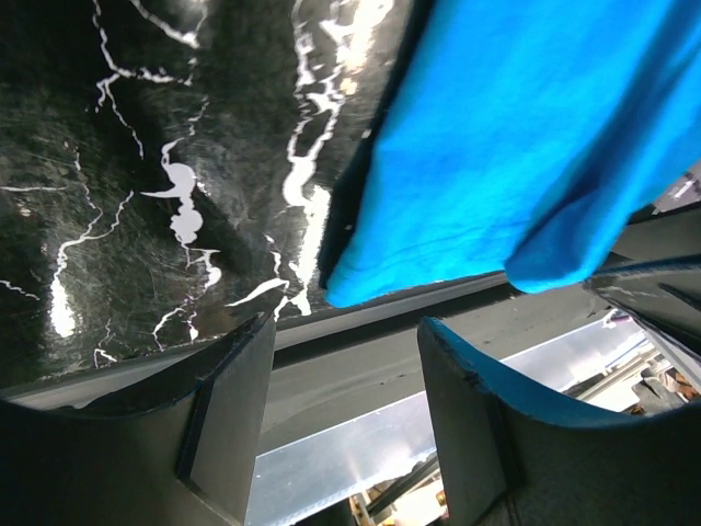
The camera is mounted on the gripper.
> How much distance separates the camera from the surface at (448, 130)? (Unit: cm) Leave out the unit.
12.8
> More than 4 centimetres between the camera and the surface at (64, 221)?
Yes
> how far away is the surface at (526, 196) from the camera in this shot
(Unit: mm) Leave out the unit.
180
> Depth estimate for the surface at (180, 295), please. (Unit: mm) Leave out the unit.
142
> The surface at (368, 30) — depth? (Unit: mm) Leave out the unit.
100
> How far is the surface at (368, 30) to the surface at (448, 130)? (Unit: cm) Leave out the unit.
4.0
